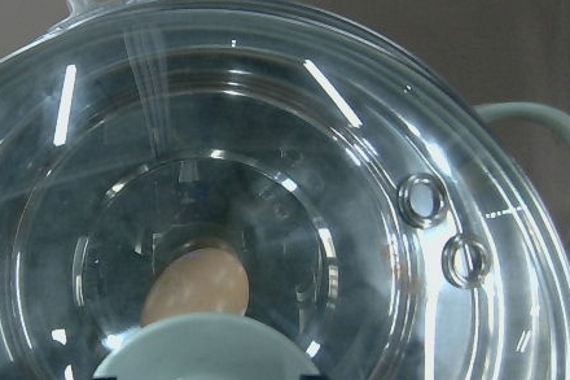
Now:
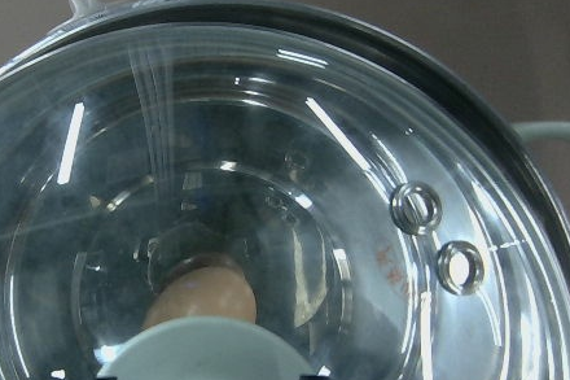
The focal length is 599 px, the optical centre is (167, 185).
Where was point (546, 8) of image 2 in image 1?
[520, 1]
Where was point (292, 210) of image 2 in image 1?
[278, 195]
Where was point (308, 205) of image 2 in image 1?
[293, 190]
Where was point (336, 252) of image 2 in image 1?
[320, 233]
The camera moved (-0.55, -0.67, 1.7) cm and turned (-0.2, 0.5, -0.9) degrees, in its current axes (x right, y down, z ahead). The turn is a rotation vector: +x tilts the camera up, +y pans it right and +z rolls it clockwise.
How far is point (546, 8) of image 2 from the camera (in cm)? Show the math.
Same point in image 1: (520, 1)
Lens distortion: small
Without the rotation = (520, 1) rotated by (0.2, -0.5, 0.9) degrees = (516, 5)
Shift in x = 516 - 546 = -30 px
Pixels from centre = 516 - 167 = 349 px
Depth = (focal length * move right - pixels from centre * move ahead) / shift = (599 * (-0.55) - 349 * 1.7) / (-30) = (-329.45 - 593.3) / (-30) = -922.75 / (-30) = 30.8 cm
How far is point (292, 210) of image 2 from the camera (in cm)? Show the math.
Same point in image 1: (278, 195)
Lens distortion: small
Without the rotation = (278, 195) rotated by (0.2, -0.5, 0.9) degrees = (272, 195)
Shift in x = 272 - 292 = -20 px
Pixels from centre = 272 - 167 = 105 px
Depth = (focal length * move right - pixels from centre * move ahead) / shift = (599 * (-0.55) - 105 * 1.7) / (-20) = (-329.45 - 178.5) / (-20) = -507.95 / (-20) = 25.4 cm
